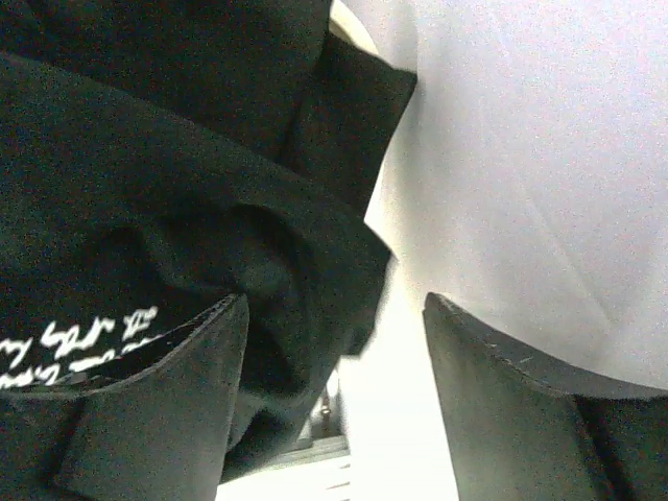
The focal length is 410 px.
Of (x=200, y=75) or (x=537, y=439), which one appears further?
(x=200, y=75)

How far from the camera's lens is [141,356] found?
0.086 metres

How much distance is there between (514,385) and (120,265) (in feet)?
0.415

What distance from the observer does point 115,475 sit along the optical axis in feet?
0.209

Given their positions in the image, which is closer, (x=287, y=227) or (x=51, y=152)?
(x=51, y=152)

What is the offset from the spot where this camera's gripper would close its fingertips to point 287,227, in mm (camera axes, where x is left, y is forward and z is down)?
(18, 0, -24)

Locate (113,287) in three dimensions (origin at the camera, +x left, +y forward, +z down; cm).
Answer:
(7.7, 13.7, 1.4)

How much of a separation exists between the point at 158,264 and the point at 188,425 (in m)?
0.069

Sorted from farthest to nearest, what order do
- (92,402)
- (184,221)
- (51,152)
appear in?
(184,221), (51,152), (92,402)

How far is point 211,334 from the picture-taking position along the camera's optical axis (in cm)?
10.4

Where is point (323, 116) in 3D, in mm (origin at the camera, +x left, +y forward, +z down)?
(8, 191, -61)

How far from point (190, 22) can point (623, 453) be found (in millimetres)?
179

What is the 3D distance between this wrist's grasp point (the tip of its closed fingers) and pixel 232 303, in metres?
0.039

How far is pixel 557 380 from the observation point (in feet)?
0.229

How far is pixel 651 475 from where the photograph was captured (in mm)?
45

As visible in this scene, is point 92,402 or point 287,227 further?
point 287,227

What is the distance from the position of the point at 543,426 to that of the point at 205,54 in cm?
16.4

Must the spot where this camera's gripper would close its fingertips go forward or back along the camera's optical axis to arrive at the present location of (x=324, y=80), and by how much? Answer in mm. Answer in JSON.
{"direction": "forward", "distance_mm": 43}

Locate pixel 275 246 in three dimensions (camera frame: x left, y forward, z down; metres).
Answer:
(0.024, 0.152, 0.000)

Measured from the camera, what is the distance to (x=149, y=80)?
6.02 inches

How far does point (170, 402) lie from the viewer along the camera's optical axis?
0.258ft

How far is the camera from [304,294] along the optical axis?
0.521 ft

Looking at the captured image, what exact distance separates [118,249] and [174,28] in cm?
8.6

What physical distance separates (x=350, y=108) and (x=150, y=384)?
15.8 cm

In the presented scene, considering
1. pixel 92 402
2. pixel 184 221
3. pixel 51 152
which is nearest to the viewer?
pixel 92 402

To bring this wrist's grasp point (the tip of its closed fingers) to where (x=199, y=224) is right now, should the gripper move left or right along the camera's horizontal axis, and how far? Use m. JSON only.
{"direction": "left", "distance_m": 0.049}

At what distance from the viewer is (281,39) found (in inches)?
6.71
